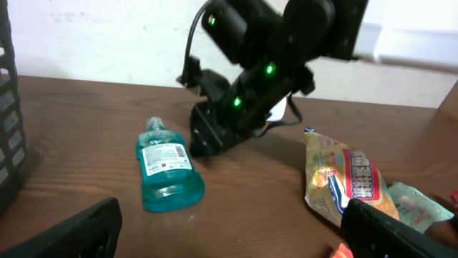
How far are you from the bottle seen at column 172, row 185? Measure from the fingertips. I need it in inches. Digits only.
7.5

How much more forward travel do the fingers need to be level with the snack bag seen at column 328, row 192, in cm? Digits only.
15.5

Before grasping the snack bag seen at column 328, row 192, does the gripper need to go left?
no

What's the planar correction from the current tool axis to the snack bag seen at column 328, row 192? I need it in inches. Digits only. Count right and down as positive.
(4.8, 4.9)

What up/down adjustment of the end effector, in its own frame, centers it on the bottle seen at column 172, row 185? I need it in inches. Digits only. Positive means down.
4.1

